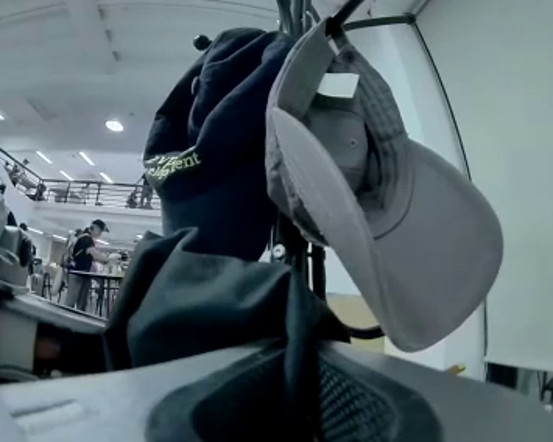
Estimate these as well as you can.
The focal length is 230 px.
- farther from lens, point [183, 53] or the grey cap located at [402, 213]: point [183, 53]
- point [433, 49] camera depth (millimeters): 923
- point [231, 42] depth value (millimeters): 202
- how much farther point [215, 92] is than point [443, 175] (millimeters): 42
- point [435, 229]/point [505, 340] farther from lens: point [505, 340]
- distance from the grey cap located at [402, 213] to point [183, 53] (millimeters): 2382
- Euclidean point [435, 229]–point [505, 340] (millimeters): 901
